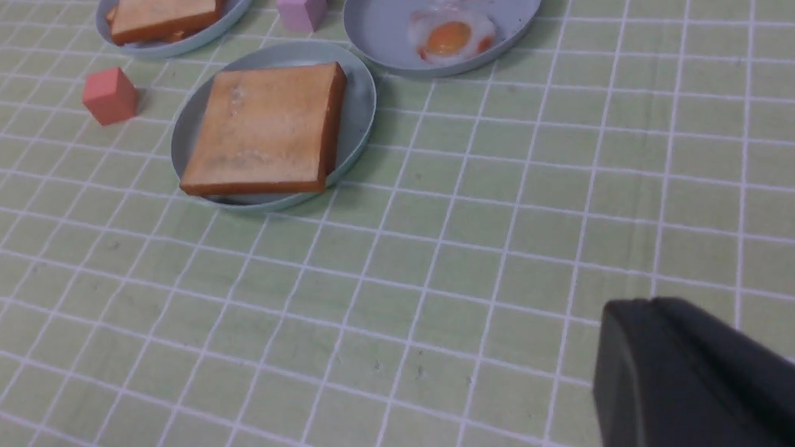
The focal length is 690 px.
[request] Does dragging the toast @ (x=269, y=123) rightward take it away from the middle of the image?
[reply] No
[request] The toast @ (x=269, y=123) would fall on which page of a book spread, right or left, if the image is printed as-is?
[reply] Left
